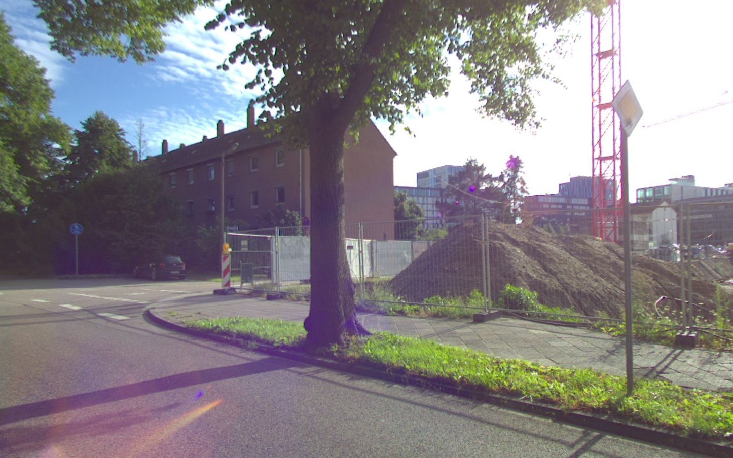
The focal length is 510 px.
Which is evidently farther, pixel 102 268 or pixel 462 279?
pixel 102 268

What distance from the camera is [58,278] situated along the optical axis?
30131 millimetres

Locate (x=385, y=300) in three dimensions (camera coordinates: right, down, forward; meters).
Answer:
(0.44, 1.53, 11.09)

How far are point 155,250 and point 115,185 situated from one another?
20.2 ft

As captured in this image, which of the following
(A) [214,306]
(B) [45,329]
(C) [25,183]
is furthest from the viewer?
(C) [25,183]

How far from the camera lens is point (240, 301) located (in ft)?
46.2

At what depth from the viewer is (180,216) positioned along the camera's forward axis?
38410 millimetres

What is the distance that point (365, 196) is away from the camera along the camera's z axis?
39419mm

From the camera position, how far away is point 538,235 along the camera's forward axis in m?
18.2

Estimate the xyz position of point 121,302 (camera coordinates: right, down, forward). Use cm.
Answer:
(-718, 210, 1527)

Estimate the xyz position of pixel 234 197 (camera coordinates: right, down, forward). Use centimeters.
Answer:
(-1047, -243, 4133)

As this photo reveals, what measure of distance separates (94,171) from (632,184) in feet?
139

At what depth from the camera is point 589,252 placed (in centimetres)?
1750

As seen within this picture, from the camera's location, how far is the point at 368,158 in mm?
39790

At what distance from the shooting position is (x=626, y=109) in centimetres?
477

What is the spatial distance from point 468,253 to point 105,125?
36849mm

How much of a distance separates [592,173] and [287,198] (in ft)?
86.9

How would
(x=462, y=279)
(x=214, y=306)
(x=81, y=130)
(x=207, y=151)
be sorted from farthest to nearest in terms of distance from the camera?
1. (x=207, y=151)
2. (x=81, y=130)
3. (x=462, y=279)
4. (x=214, y=306)

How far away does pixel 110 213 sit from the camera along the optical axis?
32.0m

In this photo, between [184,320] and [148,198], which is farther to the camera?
[148,198]

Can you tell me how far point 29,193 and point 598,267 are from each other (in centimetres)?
4001

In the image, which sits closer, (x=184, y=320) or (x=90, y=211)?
(x=184, y=320)

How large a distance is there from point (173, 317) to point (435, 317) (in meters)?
5.46
